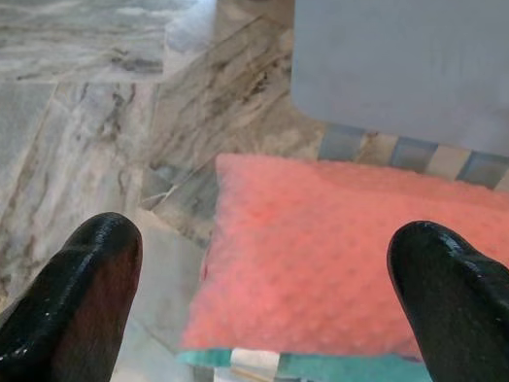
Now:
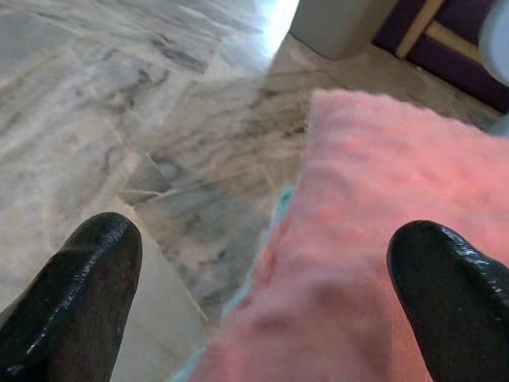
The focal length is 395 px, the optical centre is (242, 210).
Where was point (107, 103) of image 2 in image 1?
[101, 136]
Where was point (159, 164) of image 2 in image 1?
[157, 170]
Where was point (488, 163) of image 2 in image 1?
[294, 189]
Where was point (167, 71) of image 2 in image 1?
[133, 84]
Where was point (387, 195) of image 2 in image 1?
[240, 236]
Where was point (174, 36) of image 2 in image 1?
[126, 45]
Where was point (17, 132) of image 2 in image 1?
[53, 188]
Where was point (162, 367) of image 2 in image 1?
hidden
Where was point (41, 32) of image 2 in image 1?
[28, 96]
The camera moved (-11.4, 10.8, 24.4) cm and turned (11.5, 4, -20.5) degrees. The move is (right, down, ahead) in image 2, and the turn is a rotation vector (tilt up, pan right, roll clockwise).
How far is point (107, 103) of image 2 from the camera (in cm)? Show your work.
Match in image 1: (101, 136)
Lens distortion: small
With the camera's turn undone = (101, 136) rotated by (-11.5, -4, 20.5) degrees = (95, 165)
Parallax in y = 165 - 103 = 62 px
Pixels from centre = 165 - 210 = -45 px
Depth = (focal length × move down - pixels from centre × move ahead) / parallax = (395 × 10.8 - (-45) × 24.4) / 62 = (4266 - (-1098)) / 62 = 5364 / 62 = 86.5 cm
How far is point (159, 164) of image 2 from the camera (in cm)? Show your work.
Match in image 1: (157, 170)
Lens distortion: small
With the camera's turn undone = (157, 170) rotated by (-11.5, -4, 20.5) degrees = (135, 215)
Parallax in y = 215 - 164 = 51 px
Pixels from centre = 215 - 210 = 5 px
Depth = (focal length × move down - pixels from centre × move ahead) / parallax = (395 × 10.8 - 5 × 24.4) / 51 = (4266 - 122) / 51 = 4144 / 51 = 81.3 cm
